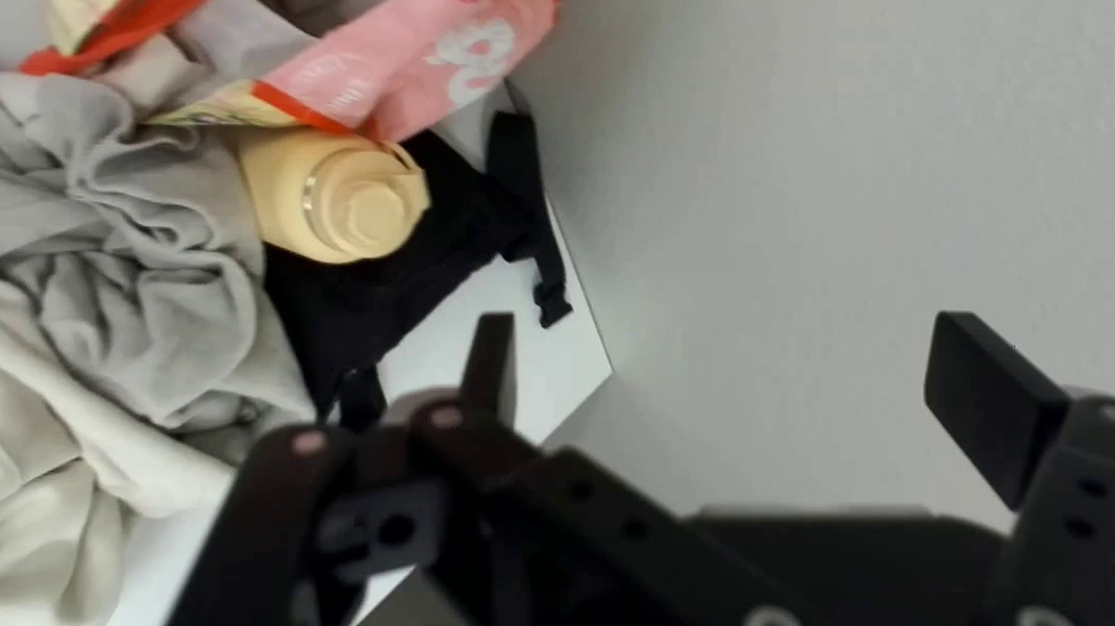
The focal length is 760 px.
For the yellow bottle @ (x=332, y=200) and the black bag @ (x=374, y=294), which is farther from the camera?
the black bag
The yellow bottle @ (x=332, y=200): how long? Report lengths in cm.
12 cm
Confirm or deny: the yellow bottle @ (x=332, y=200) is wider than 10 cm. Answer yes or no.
no
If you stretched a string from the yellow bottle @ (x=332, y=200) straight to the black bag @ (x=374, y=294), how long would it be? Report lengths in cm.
19 cm
